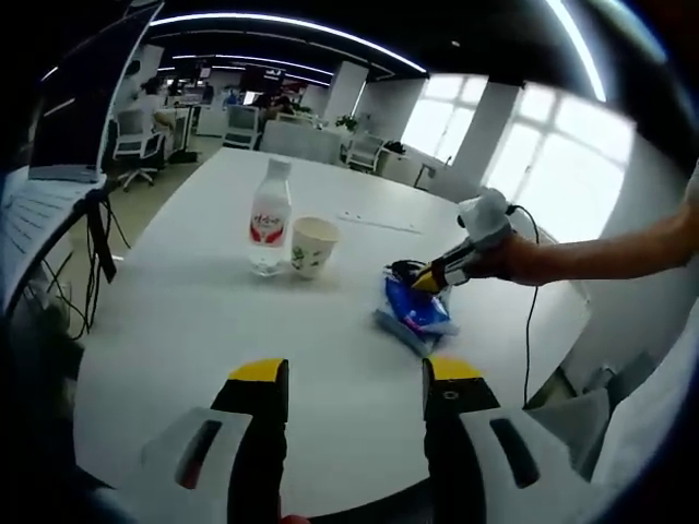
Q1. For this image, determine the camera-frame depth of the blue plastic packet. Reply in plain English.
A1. Relative to the camera, the blue plastic packet sits at a depth of 0.343 m.

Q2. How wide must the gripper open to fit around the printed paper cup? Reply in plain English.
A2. The estimated width of the printed paper cup is 0.060 m.

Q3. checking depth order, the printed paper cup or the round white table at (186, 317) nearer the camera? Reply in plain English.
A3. Comparing how far the printed paper cup and the round white table are from the camera, the nearer is the round white table.

